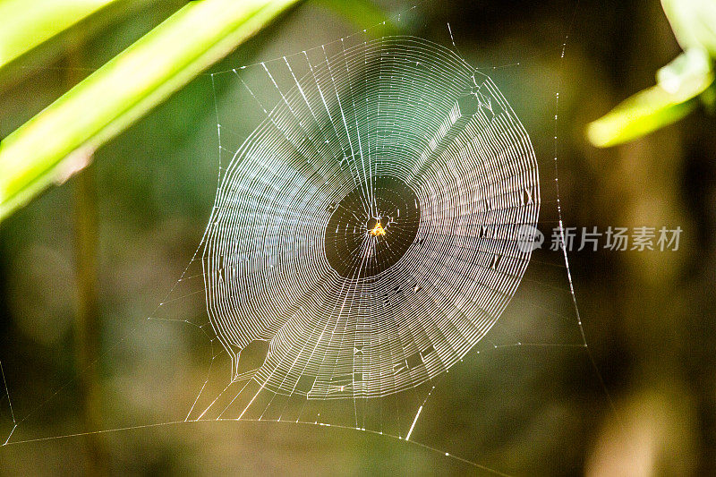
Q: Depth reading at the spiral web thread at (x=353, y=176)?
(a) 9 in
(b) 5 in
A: (a)
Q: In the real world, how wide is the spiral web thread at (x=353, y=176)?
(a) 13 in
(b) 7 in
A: (b)
